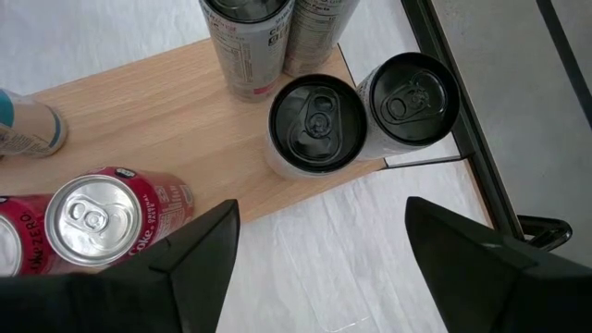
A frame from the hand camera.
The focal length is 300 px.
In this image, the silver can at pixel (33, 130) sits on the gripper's left.
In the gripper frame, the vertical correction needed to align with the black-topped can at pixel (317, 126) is 2 centimetres up.
